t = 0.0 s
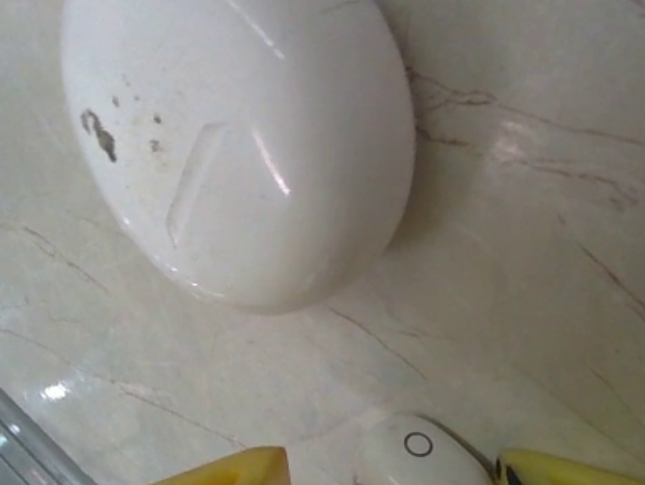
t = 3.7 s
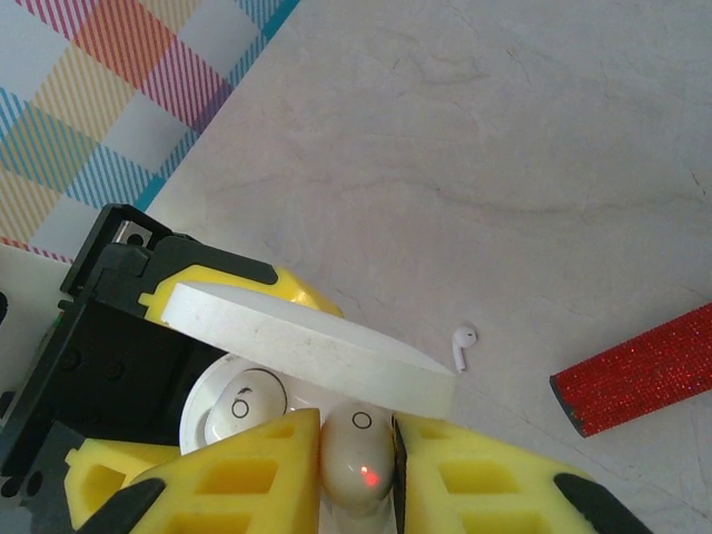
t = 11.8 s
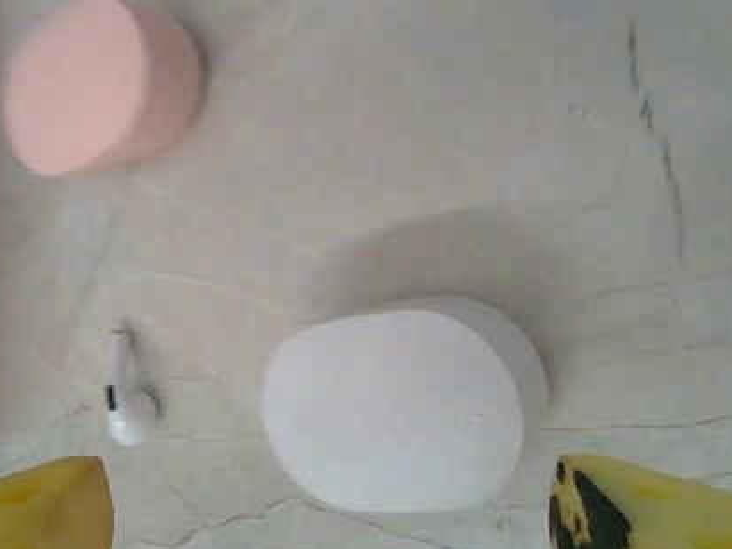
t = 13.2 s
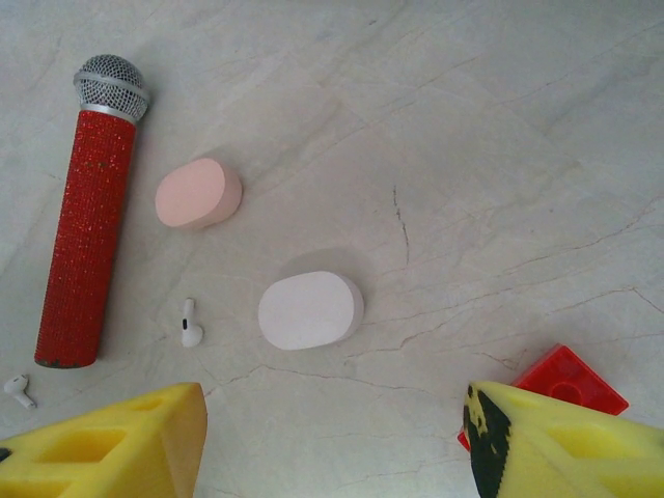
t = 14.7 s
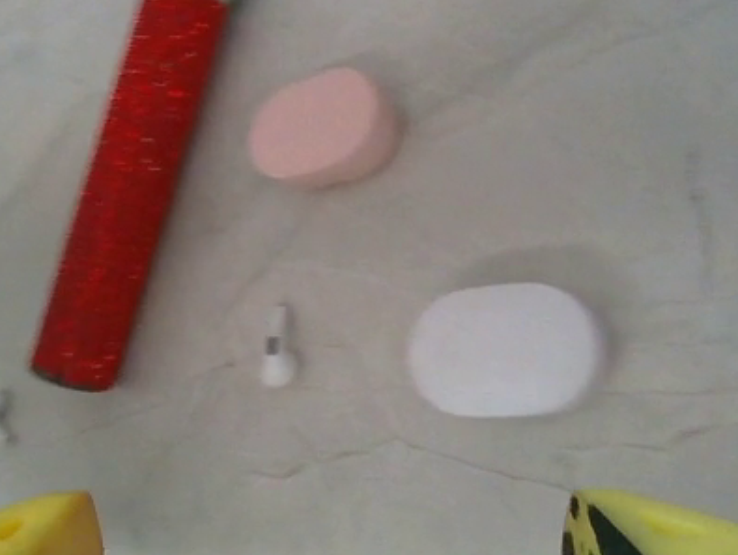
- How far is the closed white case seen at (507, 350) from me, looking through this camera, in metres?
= 0.225
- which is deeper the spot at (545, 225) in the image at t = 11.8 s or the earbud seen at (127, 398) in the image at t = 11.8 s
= earbud seen at (127, 398) in the image at t = 11.8 s
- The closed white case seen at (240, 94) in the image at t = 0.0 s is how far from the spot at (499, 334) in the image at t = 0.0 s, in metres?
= 0.043
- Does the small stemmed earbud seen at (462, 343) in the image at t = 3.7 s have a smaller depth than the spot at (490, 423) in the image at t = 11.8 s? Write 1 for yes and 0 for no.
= 0
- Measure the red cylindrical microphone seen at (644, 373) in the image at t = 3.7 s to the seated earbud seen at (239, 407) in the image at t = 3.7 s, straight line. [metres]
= 0.232
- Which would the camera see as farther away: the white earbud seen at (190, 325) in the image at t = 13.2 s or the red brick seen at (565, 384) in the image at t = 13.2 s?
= white earbud
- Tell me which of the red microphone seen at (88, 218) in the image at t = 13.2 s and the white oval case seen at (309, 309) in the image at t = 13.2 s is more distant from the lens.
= red microphone
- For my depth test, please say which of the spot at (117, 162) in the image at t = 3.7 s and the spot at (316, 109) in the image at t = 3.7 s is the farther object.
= spot at (117, 162) in the image at t = 3.7 s
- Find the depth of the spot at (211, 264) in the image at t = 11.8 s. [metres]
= 0.191
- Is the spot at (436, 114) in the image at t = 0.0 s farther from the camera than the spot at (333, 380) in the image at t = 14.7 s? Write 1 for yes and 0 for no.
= 0
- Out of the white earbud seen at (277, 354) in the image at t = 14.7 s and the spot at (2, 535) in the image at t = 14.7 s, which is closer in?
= spot at (2, 535) in the image at t = 14.7 s
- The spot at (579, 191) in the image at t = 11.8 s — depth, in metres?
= 0.140
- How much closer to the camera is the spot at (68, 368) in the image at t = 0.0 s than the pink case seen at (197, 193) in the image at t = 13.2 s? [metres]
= 0.079
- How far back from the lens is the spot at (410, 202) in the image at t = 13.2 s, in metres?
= 0.233
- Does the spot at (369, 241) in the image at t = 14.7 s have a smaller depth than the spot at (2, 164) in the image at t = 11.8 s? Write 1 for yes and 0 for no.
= 0
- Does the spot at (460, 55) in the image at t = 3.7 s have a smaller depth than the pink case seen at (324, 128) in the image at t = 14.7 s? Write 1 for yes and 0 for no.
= 0
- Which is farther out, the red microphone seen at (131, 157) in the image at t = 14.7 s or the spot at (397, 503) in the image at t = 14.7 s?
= red microphone seen at (131, 157) in the image at t = 14.7 s
